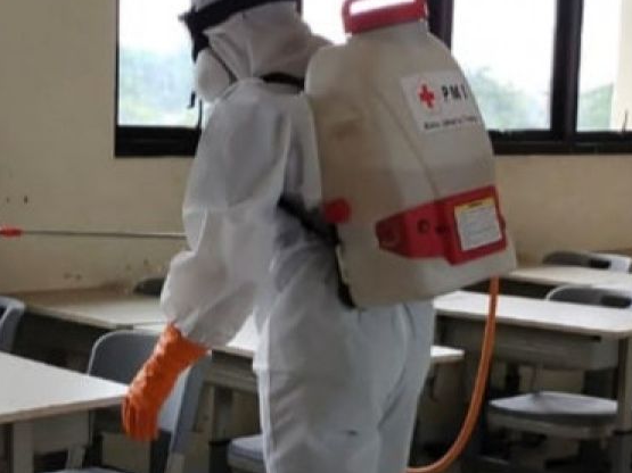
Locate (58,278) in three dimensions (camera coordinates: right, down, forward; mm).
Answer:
(-848, 139, 4134)

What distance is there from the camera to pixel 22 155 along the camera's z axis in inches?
157

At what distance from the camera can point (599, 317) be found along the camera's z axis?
4.08 metres

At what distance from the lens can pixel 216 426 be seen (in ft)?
11.7

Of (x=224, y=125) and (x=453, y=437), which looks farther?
(x=453, y=437)

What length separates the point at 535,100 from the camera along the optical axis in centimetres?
576

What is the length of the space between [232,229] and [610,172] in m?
3.80

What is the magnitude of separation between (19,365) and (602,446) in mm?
2921

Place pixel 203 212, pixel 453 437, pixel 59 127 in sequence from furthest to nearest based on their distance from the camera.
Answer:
1. pixel 453 437
2. pixel 59 127
3. pixel 203 212

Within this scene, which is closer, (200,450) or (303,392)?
(303,392)

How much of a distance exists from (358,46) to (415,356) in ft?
2.32

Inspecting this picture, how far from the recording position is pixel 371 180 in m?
2.57

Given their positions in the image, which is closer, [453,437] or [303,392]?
[303,392]

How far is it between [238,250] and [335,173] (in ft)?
0.86

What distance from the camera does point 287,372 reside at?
2.70 metres

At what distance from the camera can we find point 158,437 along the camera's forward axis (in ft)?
10.2

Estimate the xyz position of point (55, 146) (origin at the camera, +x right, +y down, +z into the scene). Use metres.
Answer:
(-0.85, -0.29, 4.07)

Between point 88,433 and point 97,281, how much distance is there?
1584mm

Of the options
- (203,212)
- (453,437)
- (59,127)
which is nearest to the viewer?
(203,212)

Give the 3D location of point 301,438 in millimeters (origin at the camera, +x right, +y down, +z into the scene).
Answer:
(-32, 422, 2678)

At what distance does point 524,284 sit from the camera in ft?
16.7

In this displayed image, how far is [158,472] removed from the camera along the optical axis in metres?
3.30

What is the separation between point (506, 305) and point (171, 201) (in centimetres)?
119
